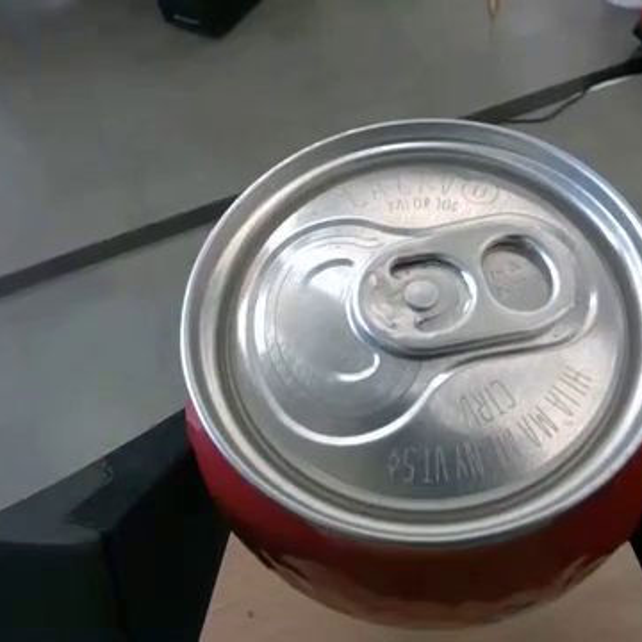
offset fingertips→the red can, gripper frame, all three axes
Shift 5 millimetres left, 23 millimetres up and 40 millimetres back.
